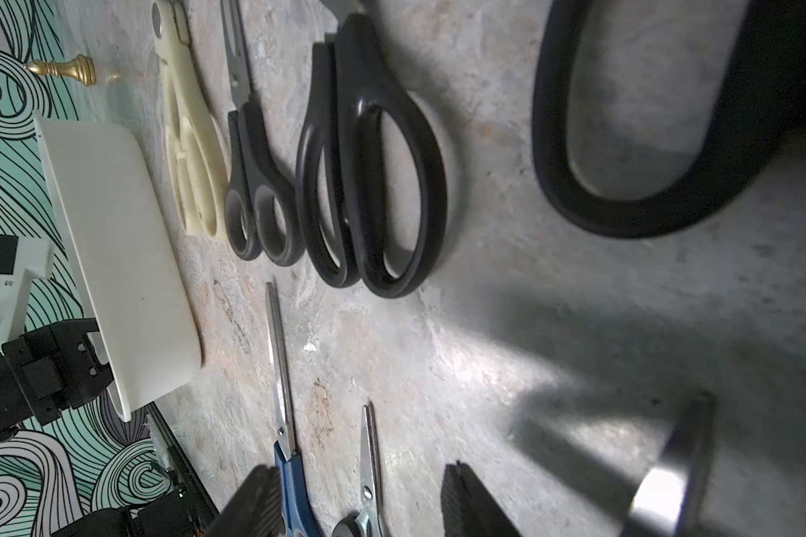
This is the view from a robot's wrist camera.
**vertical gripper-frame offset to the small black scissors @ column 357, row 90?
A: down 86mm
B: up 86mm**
B

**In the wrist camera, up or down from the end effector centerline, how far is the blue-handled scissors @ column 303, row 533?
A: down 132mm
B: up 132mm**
A

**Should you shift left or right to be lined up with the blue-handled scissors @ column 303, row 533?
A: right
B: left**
B

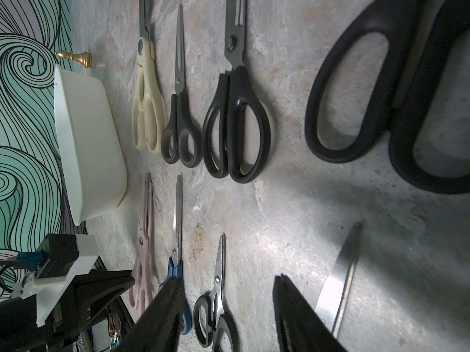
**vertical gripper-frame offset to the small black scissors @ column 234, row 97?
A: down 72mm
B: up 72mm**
B

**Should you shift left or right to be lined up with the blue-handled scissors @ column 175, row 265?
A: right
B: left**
B

